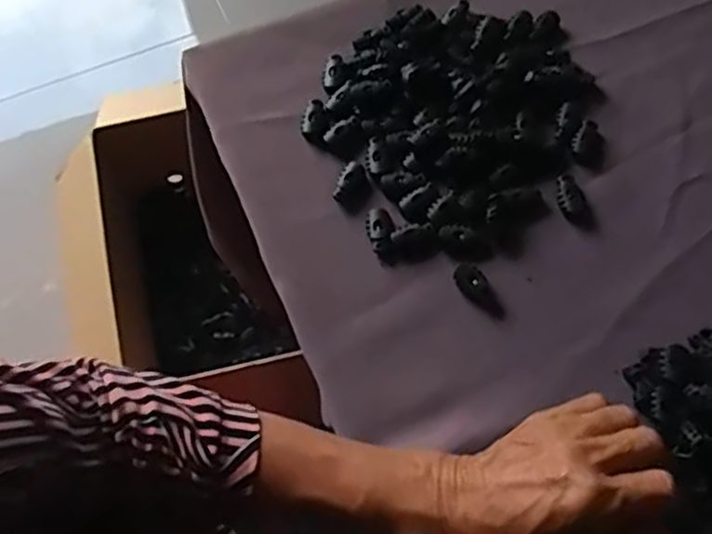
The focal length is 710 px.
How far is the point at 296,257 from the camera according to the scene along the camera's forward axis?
1.496ft

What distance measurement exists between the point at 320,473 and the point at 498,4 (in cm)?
35.3

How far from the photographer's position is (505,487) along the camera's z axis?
339 millimetres

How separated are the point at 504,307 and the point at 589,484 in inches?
5.57

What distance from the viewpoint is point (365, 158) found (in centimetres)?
47.3

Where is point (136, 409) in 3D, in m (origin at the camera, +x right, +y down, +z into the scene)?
(-0.108, 0.070, 0.347)

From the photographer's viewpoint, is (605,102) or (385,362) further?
(605,102)

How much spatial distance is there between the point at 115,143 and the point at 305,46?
1.674 ft

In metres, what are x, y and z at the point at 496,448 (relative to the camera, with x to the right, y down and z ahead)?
(0.072, 0.092, 0.361)

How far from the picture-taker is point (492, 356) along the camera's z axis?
428mm

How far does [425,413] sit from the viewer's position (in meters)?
0.42

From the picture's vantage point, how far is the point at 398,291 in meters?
0.45

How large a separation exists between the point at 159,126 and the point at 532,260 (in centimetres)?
64.8

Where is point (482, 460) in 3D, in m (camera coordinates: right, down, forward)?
(0.064, 0.098, 0.358)

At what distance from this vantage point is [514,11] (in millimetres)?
511

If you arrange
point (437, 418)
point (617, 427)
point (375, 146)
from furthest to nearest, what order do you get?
point (375, 146), point (437, 418), point (617, 427)

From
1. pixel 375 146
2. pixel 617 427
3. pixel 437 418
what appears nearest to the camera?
pixel 617 427

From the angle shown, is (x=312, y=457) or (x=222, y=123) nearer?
(x=312, y=457)

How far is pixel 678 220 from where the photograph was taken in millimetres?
457

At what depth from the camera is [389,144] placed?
47.5cm

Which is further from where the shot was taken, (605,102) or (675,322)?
(605,102)

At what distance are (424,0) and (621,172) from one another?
189 mm

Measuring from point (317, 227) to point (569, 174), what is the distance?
16.9 centimetres
